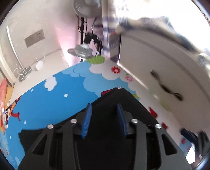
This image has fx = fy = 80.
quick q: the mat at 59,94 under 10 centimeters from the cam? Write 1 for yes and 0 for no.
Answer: 0
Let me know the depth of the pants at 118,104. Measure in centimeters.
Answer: It's roughly 12.1 centimeters from the lens.
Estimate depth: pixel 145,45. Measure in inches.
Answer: About 7.4 inches.
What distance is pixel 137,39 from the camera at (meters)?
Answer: I'd estimate 0.201 meters.
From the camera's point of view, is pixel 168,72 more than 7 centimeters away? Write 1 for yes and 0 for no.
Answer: 1
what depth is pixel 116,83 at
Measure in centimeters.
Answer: 26.8 centimeters.
